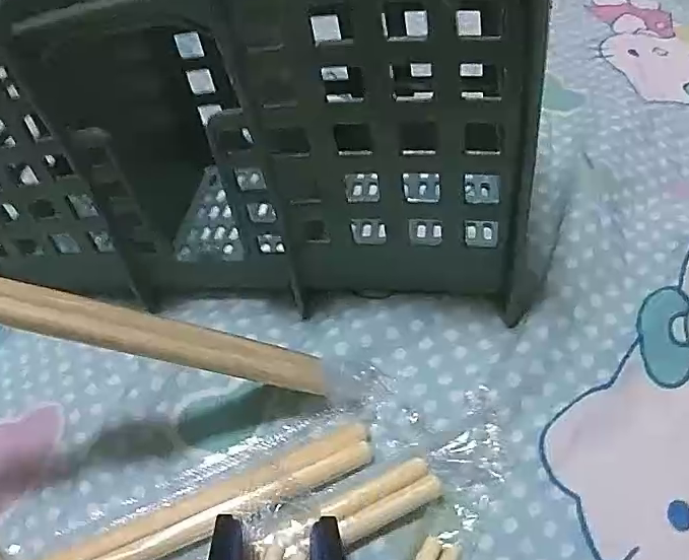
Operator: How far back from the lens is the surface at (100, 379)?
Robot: 16.9 centimeters
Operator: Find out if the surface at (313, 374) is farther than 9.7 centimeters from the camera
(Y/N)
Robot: Y
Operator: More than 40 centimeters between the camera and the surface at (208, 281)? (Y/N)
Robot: N
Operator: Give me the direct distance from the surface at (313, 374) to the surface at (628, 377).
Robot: 8.0 centimeters
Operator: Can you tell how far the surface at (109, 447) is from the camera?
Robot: 15.2 centimeters
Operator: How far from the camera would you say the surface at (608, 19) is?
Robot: 27.9 centimeters
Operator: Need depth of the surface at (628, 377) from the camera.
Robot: 14.6 centimeters
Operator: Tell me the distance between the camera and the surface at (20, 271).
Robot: 18.6 centimeters
